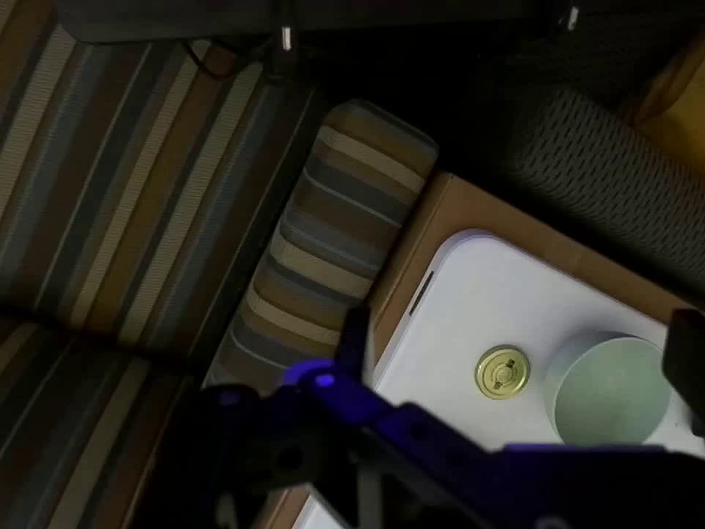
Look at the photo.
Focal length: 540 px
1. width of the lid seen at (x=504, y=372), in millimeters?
Just about 68 millimeters.
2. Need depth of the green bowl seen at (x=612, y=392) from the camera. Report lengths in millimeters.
It's 665 millimeters away.
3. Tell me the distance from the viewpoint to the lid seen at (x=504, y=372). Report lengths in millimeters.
Estimated at 637 millimeters.
